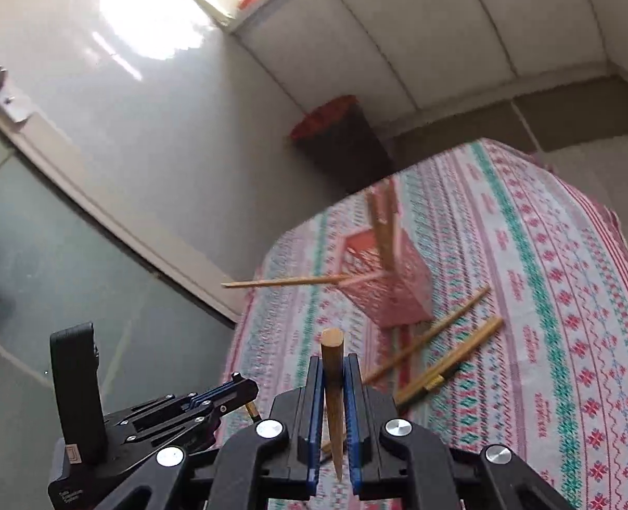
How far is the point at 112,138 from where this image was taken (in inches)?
22.93

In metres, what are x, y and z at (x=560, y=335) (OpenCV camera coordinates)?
(0.227, 0.068, 0.225)

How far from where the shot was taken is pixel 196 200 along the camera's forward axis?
29.14 inches

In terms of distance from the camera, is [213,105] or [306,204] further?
[306,204]

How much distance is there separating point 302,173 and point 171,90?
0.530m

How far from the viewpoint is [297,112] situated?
1.165 meters

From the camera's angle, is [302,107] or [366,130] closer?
[366,130]

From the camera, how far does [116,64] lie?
600 millimetres

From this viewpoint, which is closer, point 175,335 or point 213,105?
point 175,335

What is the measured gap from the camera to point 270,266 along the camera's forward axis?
0.642 m

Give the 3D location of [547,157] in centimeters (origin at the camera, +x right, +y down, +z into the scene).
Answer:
(61.4, -28.2, 66.5)

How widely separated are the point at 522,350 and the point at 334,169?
92.0 centimetres

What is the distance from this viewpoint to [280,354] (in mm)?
458

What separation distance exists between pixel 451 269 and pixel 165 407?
33.3 centimetres

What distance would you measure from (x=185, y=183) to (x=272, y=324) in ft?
1.416

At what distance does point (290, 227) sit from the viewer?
983 millimetres

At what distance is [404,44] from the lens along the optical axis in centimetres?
87.7

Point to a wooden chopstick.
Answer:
(332,392)
